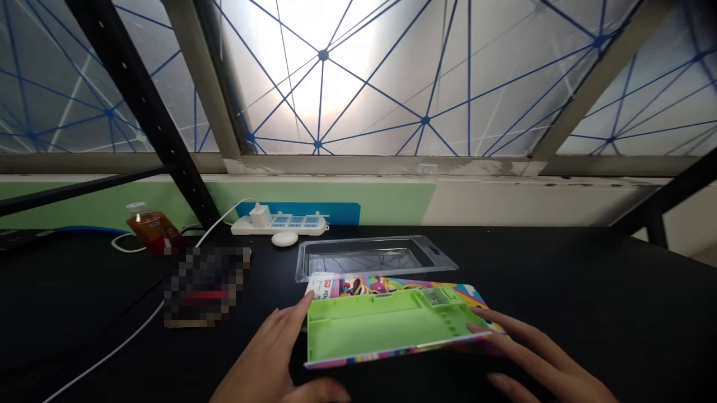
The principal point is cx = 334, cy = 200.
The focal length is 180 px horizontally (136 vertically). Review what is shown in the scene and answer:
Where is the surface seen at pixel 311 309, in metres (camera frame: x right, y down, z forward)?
(-0.034, 0.210, 0.256)

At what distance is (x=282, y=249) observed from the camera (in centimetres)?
41.7

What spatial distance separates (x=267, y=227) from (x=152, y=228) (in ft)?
0.810

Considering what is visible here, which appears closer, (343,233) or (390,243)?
(390,243)

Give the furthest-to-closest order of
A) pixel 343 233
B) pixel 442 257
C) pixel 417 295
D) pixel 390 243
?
1. pixel 343 233
2. pixel 390 243
3. pixel 442 257
4. pixel 417 295

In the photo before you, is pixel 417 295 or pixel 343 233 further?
pixel 343 233

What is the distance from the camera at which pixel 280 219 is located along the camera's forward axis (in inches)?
18.94

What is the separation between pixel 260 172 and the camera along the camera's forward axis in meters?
0.495

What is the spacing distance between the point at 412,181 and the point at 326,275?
348 millimetres

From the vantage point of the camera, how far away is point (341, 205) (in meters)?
0.492

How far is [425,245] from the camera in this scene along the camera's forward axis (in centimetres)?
37.5

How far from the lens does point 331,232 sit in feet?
1.554

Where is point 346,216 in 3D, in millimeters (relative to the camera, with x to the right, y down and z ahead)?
(33, 65, 505)

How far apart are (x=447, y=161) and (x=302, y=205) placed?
0.428 metres

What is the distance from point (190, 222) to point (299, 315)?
523 mm

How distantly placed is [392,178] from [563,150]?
49.8cm

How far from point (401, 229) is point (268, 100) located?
1.828ft

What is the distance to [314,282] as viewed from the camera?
317 mm

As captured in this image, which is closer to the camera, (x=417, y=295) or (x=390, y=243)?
(x=417, y=295)

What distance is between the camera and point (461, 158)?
1.572 feet

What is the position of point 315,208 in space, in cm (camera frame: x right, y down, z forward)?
(-5.6, 3.2, 49.8)

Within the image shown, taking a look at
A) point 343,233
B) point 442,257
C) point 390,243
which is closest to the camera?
point 442,257

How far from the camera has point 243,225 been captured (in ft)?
1.471
